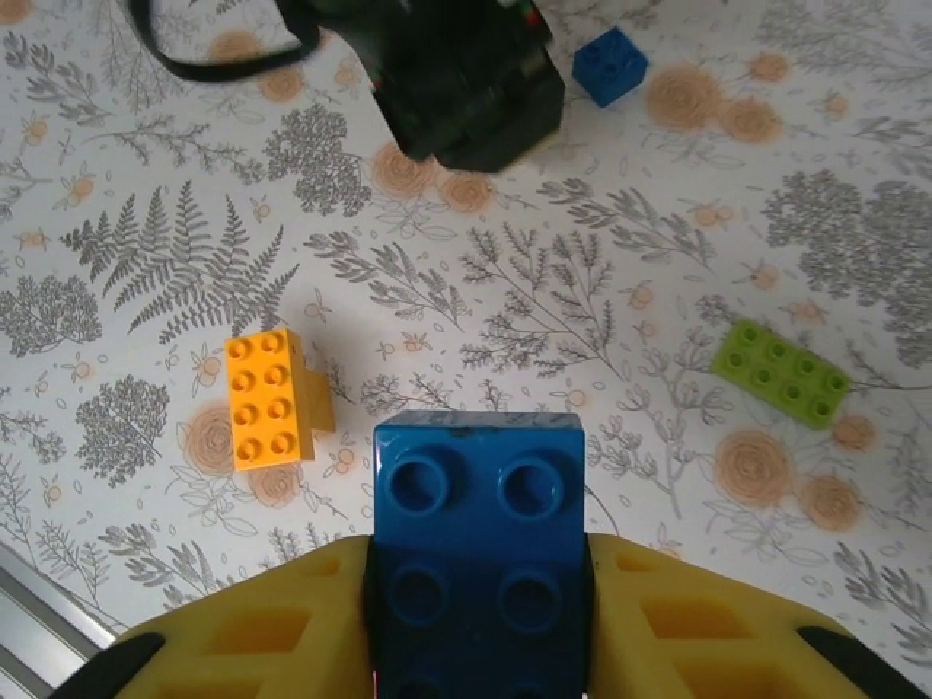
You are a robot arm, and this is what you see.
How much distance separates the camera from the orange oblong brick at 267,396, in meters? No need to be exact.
0.27 meters.
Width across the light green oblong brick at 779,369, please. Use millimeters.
33 millimeters.
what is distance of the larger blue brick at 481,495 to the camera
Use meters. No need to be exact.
0.08 meters.
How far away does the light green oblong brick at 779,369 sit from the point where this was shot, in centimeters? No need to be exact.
29 centimeters.
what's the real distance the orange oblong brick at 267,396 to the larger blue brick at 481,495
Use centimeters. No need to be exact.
21 centimeters.
